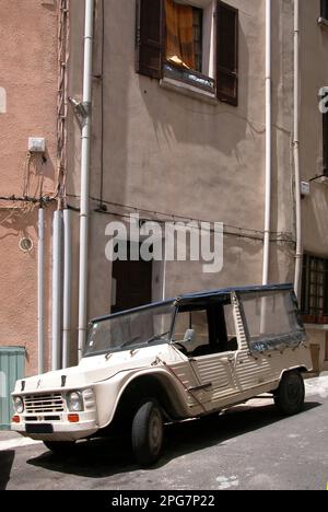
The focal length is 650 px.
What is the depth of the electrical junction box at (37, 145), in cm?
940.6
